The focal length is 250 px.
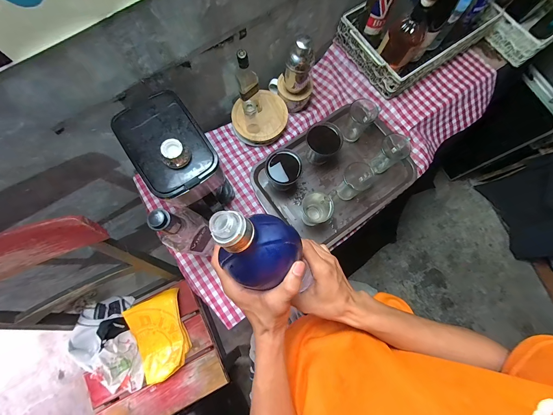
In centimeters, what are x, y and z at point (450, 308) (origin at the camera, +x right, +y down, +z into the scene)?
(87.5, 50.8, 125.5)

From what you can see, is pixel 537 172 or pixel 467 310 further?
pixel 467 310

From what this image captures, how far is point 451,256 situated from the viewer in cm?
132.5

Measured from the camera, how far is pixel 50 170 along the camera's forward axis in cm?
54.6

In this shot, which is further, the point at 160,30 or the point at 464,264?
the point at 464,264

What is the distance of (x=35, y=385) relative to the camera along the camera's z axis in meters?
1.12

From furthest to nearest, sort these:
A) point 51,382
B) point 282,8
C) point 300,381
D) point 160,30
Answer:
point 51,382 > point 282,8 > point 160,30 > point 300,381

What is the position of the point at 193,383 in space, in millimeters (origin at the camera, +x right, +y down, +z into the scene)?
(-270, 571, 810)

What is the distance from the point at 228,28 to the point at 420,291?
1385mm

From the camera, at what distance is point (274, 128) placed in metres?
0.68

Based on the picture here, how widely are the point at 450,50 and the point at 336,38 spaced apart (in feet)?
1.02

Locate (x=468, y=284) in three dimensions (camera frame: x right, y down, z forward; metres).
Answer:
(0.994, 0.395, 1.289)

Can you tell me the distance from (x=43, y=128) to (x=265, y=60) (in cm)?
50.7

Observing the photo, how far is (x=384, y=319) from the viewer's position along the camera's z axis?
0.34 meters

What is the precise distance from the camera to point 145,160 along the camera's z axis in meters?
0.44

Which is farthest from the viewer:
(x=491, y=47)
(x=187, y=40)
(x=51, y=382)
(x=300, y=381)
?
(x=51, y=382)

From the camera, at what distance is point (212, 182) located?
48.7 centimetres

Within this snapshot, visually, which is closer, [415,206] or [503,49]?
[503,49]

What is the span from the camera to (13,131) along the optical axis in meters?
0.43

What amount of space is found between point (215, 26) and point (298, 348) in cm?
59.9

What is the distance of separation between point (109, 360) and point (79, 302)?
557mm

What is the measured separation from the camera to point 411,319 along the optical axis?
35.0 centimetres

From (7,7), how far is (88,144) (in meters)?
0.26
